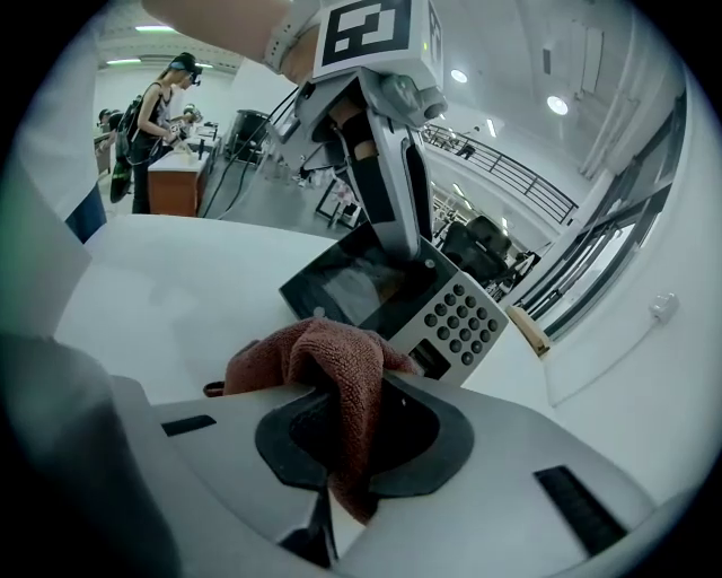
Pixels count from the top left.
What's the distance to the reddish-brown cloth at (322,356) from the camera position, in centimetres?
8.1 cm.
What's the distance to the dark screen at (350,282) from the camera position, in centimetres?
13.0 cm.
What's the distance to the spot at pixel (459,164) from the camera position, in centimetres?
354.2 cm.
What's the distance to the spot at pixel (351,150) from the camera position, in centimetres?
9.1 cm.
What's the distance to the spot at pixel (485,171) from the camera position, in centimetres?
319.7 cm.
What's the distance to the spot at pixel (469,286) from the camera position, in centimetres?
12.3 cm.
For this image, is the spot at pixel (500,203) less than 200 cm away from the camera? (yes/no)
No.
